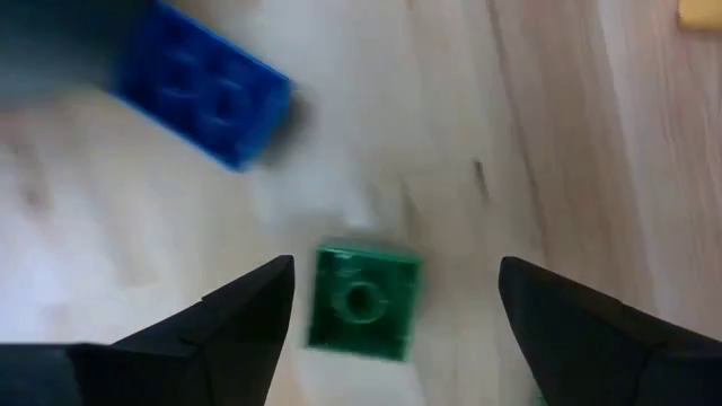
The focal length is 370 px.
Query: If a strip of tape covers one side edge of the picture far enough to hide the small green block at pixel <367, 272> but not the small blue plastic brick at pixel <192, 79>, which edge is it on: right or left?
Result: right
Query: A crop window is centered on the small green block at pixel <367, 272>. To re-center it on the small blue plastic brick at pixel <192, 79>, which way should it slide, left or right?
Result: left
